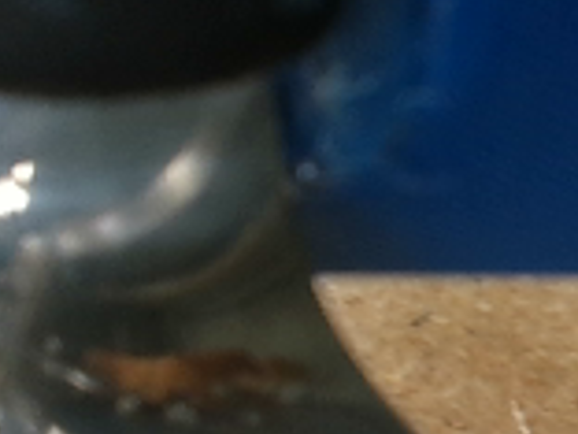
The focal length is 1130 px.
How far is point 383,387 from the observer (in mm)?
207

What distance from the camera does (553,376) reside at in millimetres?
206

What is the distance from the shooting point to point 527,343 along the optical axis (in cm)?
20.6

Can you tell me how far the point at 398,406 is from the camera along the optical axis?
0.677ft

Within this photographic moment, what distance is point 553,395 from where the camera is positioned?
0.206 metres

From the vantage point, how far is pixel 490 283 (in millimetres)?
206
